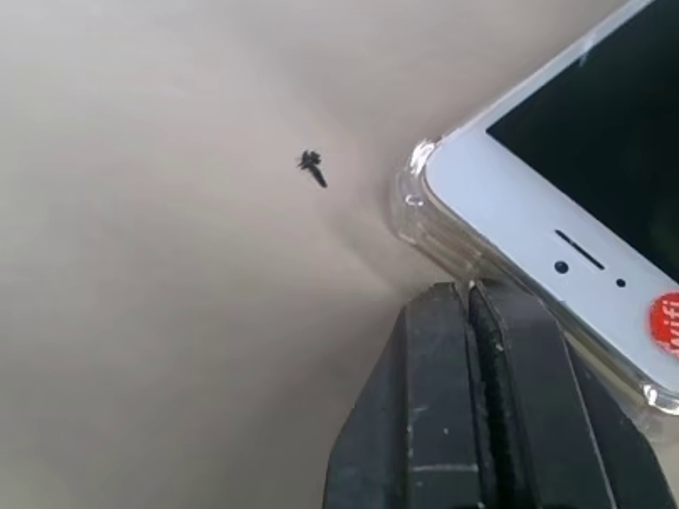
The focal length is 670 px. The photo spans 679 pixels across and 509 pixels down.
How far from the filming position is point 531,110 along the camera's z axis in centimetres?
11.5

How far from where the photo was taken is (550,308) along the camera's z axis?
0.321 feet

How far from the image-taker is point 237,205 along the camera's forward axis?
11.3 centimetres

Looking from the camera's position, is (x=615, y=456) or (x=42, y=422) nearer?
(x=615, y=456)

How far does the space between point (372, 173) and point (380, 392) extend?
57 millimetres

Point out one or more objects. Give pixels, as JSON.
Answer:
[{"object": "clear plastic phone case", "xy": [412, 200]}]

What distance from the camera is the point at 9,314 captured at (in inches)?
3.97

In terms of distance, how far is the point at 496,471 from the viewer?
5.9cm

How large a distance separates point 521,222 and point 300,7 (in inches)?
2.64

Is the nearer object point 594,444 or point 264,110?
point 594,444

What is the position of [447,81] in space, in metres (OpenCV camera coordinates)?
(0.021, -0.034, 0.129)

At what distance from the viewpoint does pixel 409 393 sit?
65 millimetres

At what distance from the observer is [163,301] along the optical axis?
0.103 metres

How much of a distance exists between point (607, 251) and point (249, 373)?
0.192 feet

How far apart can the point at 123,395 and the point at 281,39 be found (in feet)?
0.246

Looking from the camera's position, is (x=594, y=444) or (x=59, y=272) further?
(x=59, y=272)

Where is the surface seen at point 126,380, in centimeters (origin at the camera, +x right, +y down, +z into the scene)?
(-3.0, 1.8, 9.6)

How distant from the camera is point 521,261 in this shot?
100 mm
